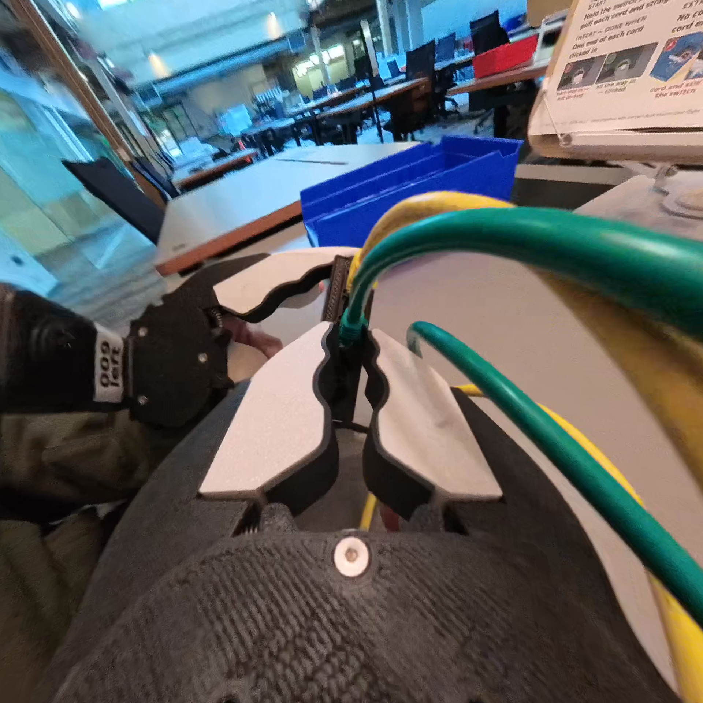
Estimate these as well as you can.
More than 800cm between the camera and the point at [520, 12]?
Nope

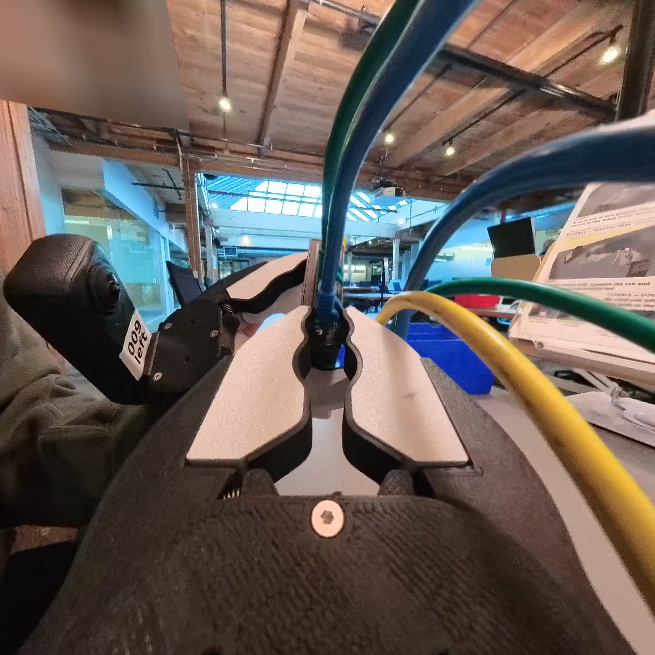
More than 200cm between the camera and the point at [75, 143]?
Yep

